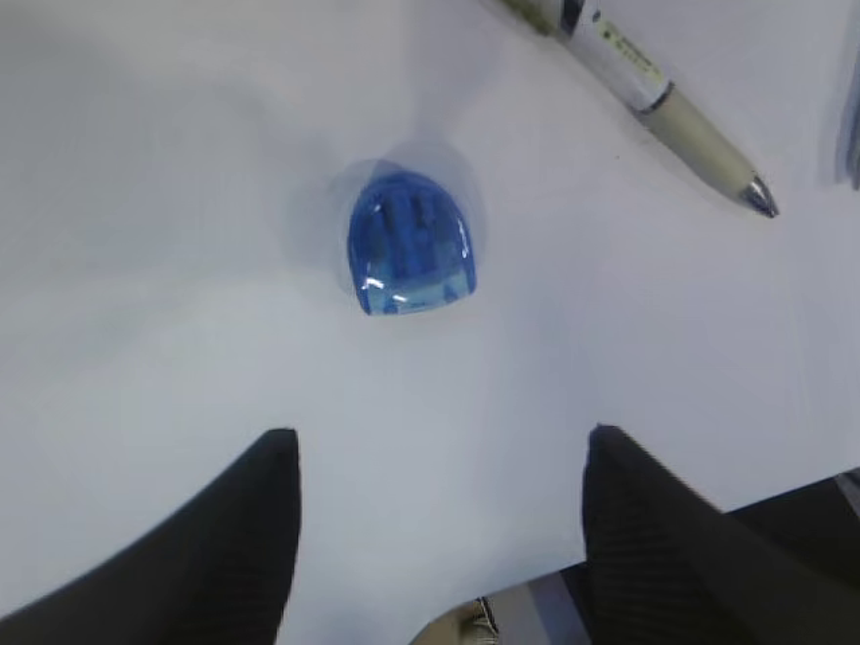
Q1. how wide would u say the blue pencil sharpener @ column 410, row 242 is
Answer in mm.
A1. 34 mm

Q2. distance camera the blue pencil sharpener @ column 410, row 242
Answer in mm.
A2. 186 mm

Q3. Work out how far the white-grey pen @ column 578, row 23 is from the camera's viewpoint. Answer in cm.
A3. 17.9 cm

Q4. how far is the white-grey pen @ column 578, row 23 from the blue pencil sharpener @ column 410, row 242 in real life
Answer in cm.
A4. 7.4 cm

